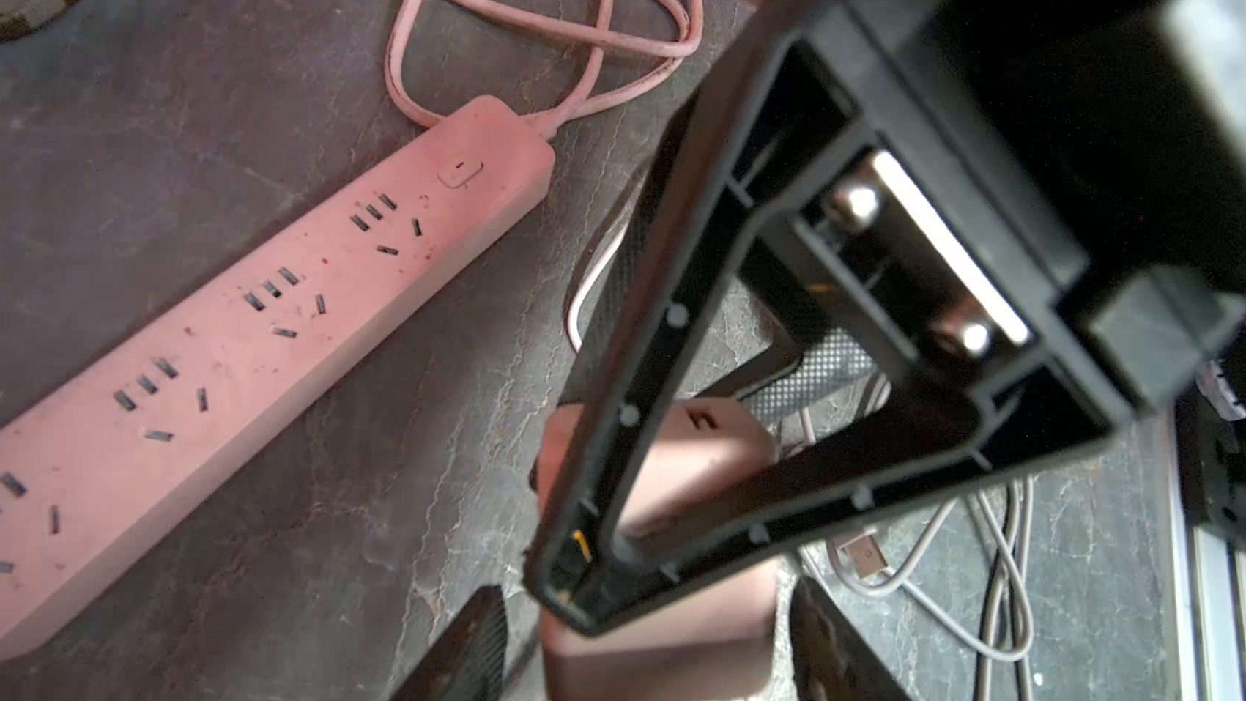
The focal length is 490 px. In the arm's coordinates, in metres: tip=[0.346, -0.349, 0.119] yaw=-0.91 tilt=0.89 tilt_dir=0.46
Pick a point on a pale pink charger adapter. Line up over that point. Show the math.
Pale pink charger adapter: pixel (656, 652)
Where the gripper would land: (647, 605)
Gap right in the image ≈ -0.002 m
Gap up in the image ≈ -0.006 m
Image right, in the arm's axes = (cos(yaw), sin(yaw)) = (cos(-0.91), sin(-0.91)) = (0.614, -0.790)
Image up, in the arm's axes = (-sin(yaw), cos(yaw)) = (0.790, 0.614)
Move = gap right × image right + gap up × image up = -0.002 × (0.614, -0.790) + (-0.006) × (0.790, 0.614) = (-0.006, -0.002) m
Target = tip + move = (0.346, -0.349) + (-0.006, -0.002) = (0.340, -0.351) m
Distance to move = √((-0.006)² + (-0.002)²) = 0.006 m
Lined up to begin with (within 0.02 m)? 0.006 < 0.02, so yes
